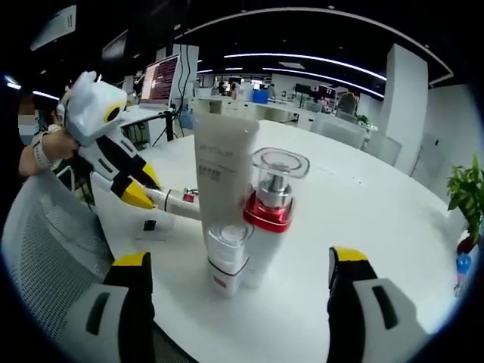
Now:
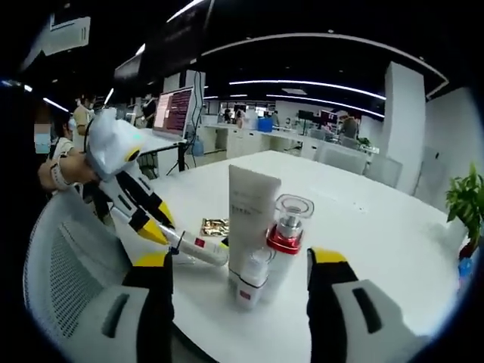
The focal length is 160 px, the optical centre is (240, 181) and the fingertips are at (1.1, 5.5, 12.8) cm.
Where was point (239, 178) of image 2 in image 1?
[206, 127]
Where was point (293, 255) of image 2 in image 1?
[281, 233]
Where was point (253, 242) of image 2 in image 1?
[225, 214]
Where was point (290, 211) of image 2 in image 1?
[275, 168]
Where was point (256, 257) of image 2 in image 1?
[227, 235]
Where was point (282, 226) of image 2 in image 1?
[263, 192]
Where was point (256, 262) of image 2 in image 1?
[227, 242]
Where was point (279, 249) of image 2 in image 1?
[260, 225]
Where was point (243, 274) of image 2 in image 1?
[214, 257]
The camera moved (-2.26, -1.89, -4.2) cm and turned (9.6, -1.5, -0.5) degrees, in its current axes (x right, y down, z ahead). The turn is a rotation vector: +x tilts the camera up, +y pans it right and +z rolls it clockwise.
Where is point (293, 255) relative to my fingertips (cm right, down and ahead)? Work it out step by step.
Same point in image 1: (281, 233)
Lens distortion: too large to triangulate
Estimated depth ≈ 14.4 cm
Right of the camera ≈ 5.5 cm
Down from the camera ≈ 7.6 cm
Offset = (right, down, depth) − fingertips = (5.5, 7.6, 14.4) − (1.1, 5.5, 12.8) = (4.4, 2.1, 1.6) cm
Between the fingers? no
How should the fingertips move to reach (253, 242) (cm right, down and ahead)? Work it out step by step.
Same point in image 1: (225, 214)
Lens distortion: small
With the camera's turn undone = (225, 214) rotated by (-9.6, 1.5, 0.5) degrees = (228, 243)
Parallax in x = 228 − 253 = -25 px
Pixels from centre = 228 − 240 = -12 px
Depth = (focal length × move right − pixels from centre × move ahead) ÷ parallax = (160 × (-2.26) − (-12) × (-4.2)) ÷ (-25) = (-361.6 − 50.4) ÷ (-25) = -412 ÷ (-25) = 16.5 cm
Right of the camera ≈ 1.5 cm
Down from the camera ≈ 6.7 cm
Offset = (right, down, depth) − fingertips = (1.5, 6.7, 16.5) − (1.1, 5.5, 12.8) = (0.4, 1.2, 3.7) cm
Between the fingers? no
